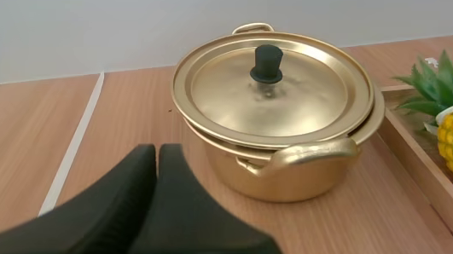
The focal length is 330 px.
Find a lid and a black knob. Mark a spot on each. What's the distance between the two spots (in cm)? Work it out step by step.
Lid: pixel (264, 89), depth ≈ 27.7 cm
Black knob: pixel (265, 72), depth ≈ 27.8 cm
Difference in the image plane ≈ 1.4 cm
Depth difference = 27.8 - 27.7 = 0.1 cm
Distance = √(difference in the image plane² + depth difference²) = √(1.4² + 0.1²) = 1.4 cm
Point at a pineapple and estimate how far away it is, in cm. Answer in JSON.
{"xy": [440, 100], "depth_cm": 28.1}
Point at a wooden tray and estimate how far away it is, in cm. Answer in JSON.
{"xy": [413, 147], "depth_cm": 27.6}
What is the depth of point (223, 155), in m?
0.257
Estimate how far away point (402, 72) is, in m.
0.419
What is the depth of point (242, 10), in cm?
45.8
